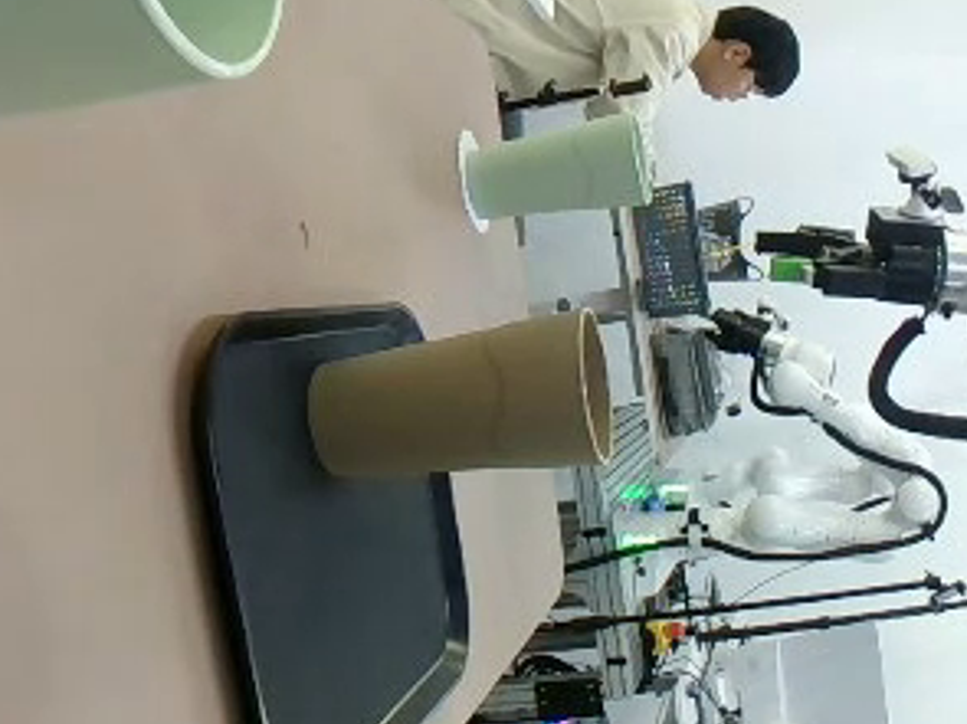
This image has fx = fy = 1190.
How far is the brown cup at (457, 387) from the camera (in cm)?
62.2
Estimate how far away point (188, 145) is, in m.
0.547
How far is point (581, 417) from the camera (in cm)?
60.1
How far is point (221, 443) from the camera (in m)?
0.521
